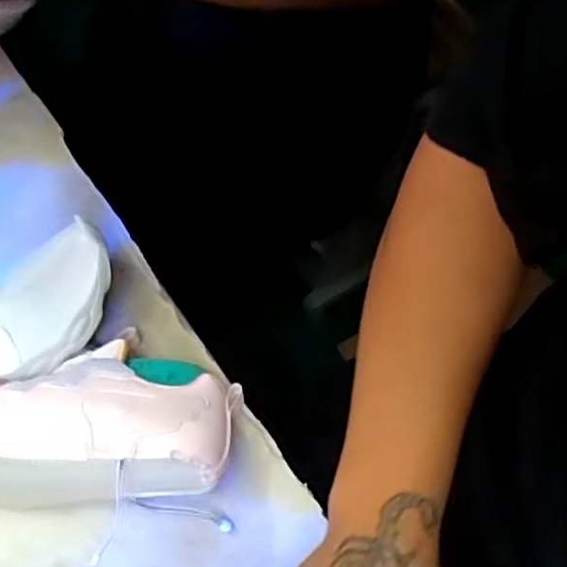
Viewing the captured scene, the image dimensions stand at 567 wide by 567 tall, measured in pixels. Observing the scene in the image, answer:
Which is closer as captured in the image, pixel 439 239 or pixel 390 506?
pixel 390 506

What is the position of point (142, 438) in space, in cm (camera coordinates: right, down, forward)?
(-8.1, 9.0, 39.6)

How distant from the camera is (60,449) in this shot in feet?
1.30

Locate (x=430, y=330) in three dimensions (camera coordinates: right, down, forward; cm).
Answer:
(8.2, 2.8, 39.4)

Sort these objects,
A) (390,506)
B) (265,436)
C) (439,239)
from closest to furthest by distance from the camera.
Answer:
(390,506), (439,239), (265,436)

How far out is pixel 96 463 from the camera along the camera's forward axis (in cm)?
40.2

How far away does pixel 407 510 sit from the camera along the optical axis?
0.35 metres

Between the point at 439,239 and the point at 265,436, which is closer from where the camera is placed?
the point at 439,239

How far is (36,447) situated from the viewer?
39.6cm

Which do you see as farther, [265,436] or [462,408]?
[265,436]

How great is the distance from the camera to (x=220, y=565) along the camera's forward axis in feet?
1.38

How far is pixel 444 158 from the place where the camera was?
0.40m

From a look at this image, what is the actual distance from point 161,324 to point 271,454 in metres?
0.12

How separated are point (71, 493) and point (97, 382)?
75 mm

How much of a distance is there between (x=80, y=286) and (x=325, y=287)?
83.4 cm

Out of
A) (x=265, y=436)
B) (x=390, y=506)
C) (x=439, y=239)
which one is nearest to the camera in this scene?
(x=390, y=506)

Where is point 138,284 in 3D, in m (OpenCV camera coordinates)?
(-0.105, 0.004, 0.520)

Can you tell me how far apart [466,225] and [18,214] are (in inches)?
13.26

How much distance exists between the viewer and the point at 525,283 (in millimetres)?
404

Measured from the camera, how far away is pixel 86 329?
458mm

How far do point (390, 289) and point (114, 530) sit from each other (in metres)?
0.23

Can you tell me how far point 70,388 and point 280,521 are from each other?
15.5cm

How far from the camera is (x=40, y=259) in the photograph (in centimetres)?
50.2
